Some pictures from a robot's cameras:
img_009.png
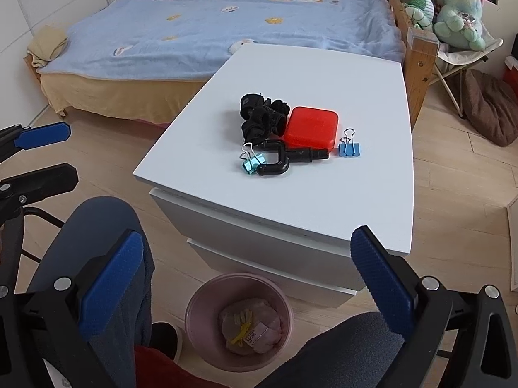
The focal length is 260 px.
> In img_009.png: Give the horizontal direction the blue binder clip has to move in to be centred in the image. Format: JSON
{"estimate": "left"}
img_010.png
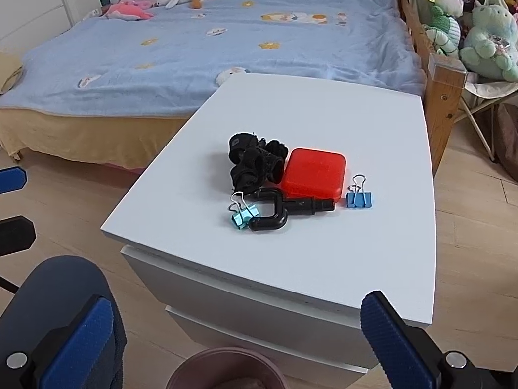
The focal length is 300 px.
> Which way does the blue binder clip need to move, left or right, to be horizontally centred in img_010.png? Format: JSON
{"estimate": "left"}
